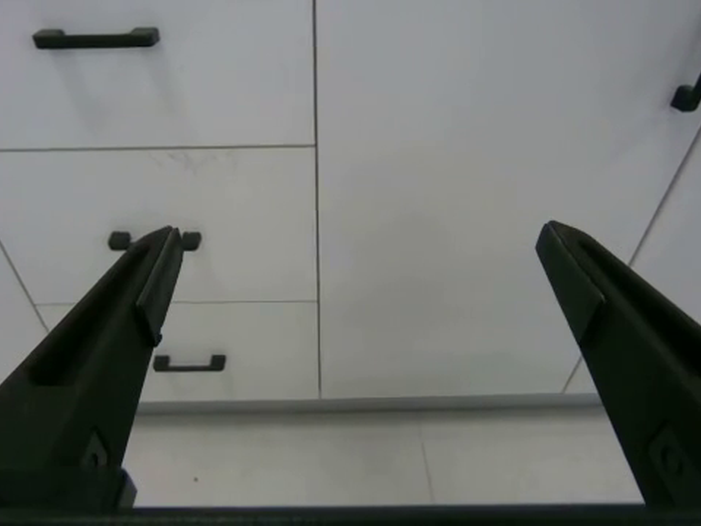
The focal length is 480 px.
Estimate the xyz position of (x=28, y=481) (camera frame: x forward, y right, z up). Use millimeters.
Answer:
(62, -44, -30)

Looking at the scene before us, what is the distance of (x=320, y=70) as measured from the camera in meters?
0.45

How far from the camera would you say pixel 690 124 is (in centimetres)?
50.7

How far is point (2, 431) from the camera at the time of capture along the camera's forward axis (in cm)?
6.9

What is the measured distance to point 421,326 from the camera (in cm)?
66.5

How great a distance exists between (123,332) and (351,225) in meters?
0.47

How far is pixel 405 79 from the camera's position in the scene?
458mm

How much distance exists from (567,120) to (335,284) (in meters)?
0.32

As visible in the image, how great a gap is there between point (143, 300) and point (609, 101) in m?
0.52

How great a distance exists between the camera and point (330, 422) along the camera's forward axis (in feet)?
2.71

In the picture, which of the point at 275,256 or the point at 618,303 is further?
the point at 275,256

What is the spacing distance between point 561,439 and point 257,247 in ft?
2.06

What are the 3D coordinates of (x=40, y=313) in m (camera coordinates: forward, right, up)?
(0.619, -0.416, -0.068)

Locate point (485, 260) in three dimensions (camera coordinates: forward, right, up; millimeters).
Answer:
(599, 165, 2)

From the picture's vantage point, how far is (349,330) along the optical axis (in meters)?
0.66

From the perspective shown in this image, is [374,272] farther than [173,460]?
No

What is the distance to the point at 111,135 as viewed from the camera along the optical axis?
47.4 cm

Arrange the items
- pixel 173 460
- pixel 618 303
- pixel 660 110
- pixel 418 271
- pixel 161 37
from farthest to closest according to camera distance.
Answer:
1. pixel 173 460
2. pixel 418 271
3. pixel 660 110
4. pixel 161 37
5. pixel 618 303

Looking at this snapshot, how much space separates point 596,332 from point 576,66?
0.43 m

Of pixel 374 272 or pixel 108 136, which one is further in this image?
pixel 374 272

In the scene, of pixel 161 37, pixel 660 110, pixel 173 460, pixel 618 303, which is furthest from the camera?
pixel 173 460

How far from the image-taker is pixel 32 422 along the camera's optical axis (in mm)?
71

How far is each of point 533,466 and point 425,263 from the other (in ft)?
1.45
